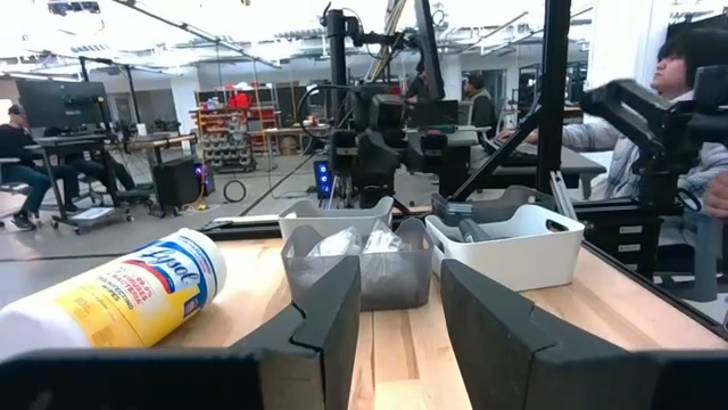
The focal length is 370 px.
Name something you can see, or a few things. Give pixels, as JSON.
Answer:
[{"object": "clear tray", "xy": [361, 273]}]

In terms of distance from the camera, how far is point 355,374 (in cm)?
31.4

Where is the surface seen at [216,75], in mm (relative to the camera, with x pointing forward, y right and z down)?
(3971, -1629, -1436)

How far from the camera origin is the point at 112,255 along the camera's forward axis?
96.61 inches

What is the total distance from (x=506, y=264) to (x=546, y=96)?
1.309ft

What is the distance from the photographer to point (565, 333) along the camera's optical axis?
63 mm

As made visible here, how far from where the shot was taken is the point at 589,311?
36.3 centimetres

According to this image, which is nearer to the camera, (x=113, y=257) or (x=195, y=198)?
(x=113, y=257)

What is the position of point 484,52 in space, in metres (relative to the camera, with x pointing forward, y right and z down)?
(3.511, 1.119, -1.487)

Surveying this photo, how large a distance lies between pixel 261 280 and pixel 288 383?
17.89 inches

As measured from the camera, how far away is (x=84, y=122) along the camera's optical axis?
3.42 meters

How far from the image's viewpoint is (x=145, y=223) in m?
2.99

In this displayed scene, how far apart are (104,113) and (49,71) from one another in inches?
32.20

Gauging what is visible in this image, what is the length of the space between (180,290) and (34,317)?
0.370 ft

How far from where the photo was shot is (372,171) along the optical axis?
540 mm

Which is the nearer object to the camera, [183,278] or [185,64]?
[183,278]

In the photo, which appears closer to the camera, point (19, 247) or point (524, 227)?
point (524, 227)

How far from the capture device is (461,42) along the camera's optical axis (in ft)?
11.45
